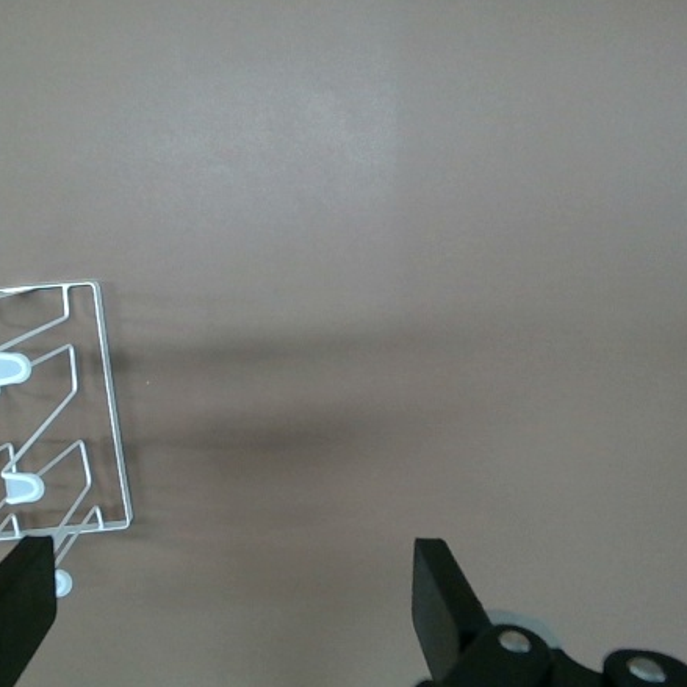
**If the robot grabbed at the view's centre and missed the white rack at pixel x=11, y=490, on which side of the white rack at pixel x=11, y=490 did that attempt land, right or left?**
right

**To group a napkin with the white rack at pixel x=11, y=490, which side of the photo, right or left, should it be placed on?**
left

